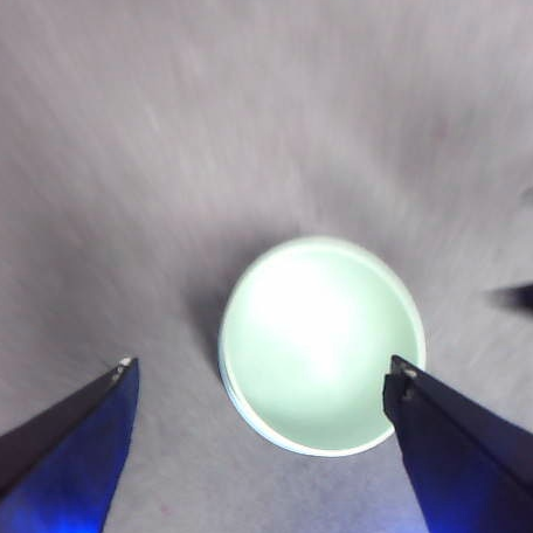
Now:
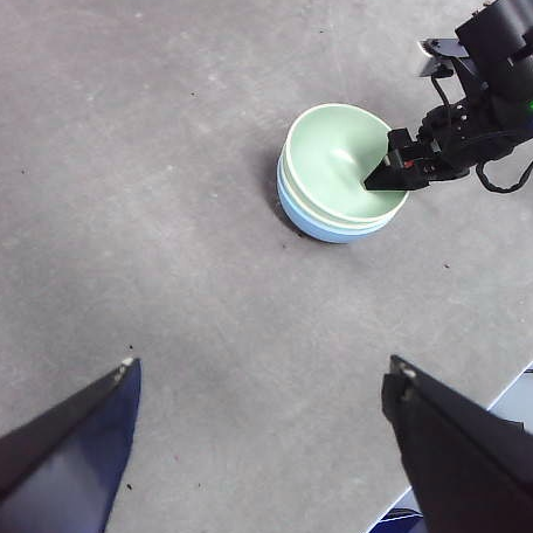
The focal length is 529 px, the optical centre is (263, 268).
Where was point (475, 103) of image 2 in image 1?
moved
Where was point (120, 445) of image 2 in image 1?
on the gripper
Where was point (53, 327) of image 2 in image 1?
[9, 337]
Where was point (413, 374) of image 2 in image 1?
on the gripper
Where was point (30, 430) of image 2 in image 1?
on the gripper
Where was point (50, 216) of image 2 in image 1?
[5, 188]
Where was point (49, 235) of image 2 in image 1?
[4, 213]
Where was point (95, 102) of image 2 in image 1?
[61, 30]
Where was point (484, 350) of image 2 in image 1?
out of view
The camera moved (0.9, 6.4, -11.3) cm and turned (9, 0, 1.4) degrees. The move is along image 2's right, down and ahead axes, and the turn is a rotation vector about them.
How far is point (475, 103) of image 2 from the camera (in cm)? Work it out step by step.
Match in image 1: it moved, so can't triangulate
Depth ~ 44.8 cm
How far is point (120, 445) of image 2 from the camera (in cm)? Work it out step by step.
Match in image 1: it moves with the camera, so can't triangulate
Depth ~ 11.5 cm
